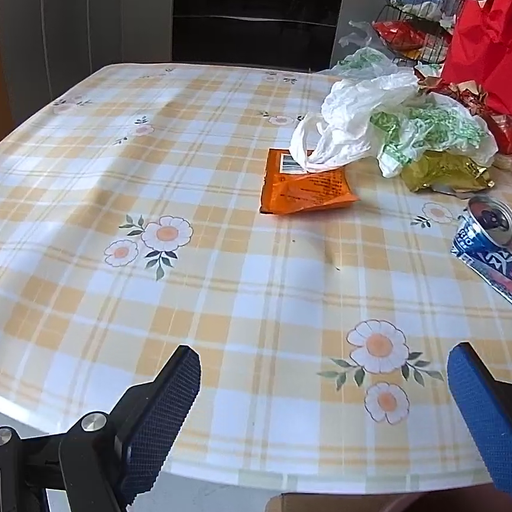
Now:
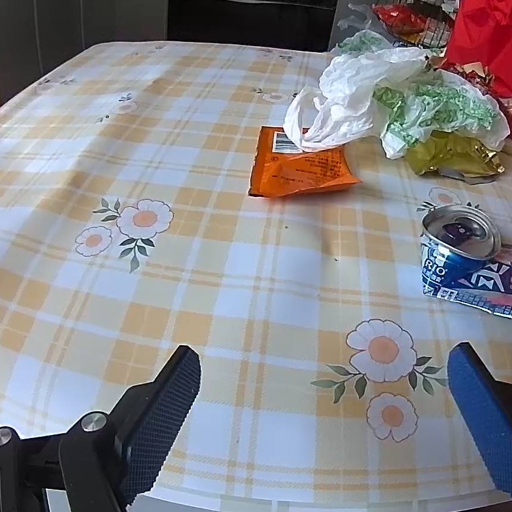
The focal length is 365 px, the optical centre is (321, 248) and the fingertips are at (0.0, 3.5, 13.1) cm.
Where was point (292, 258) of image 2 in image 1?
[299, 267]
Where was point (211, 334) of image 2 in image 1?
[230, 332]
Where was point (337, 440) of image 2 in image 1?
[339, 422]
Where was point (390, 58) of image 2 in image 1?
[385, 85]
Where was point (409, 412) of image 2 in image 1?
[402, 399]
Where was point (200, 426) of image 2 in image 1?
[222, 410]
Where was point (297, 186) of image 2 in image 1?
[302, 204]
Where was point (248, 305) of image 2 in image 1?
[262, 308]
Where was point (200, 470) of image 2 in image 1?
[221, 448]
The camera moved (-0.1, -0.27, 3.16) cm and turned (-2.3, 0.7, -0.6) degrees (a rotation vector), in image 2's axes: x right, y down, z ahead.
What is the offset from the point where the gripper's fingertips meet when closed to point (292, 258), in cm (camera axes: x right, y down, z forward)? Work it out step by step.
In image 1: (299, 267)
Lens distortion: small
Without the rotation = (299, 267) rotated by (2.3, -0.7, 0.6) degrees = (294, 252)
Shift in y = 252 - 258 = -6 px, too small to triangulate
Depth by eye ≈ 22.2 cm
Right of the camera = (x - centre x) · depth / focal length = (292 - 321) · 22.2 / 365 = -1.8 cm
Down from the camera = (y - centre y) · depth / focal length = (258 - 248) · 22.2 / 365 = 0.6 cm
From the fingertips = (right, down, depth) - fingertips = (-1.8, 0.6, 22.2) - (0.0, 3.5, 13.1) = (-1.8, -2.9, 9.1) cm
Between the fingers? no
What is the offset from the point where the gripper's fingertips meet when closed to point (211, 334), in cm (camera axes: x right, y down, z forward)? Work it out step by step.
In image 1: (230, 332)
Lens distortion: small
Without the rotation = (230, 332) rotated by (2.3, -0.7, 0.6) degrees = (225, 316)
Shift in y = 316 - 334 = -18 px
Pixels from centre = 316 - 248 = 68 px
Depth = (focal length · move down - pixels from centre · move ahead) / shift = (365 · (-0.27) - 68 · 3.16) / (-18) = (-98.55 - 214.88) / (-18) = -313.43 / (-18) = 17.4 cm
Right of the camera ≈ -5.5 cm
Down from the camera ≈ 4.3 cm
From the fingertips = (right, down, depth) - fingertips = (-5.5, 4.3, 17.4) - (0.0, 3.5, 13.1) = (-5.5, 0.8, 4.3) cm
Between the fingers? no
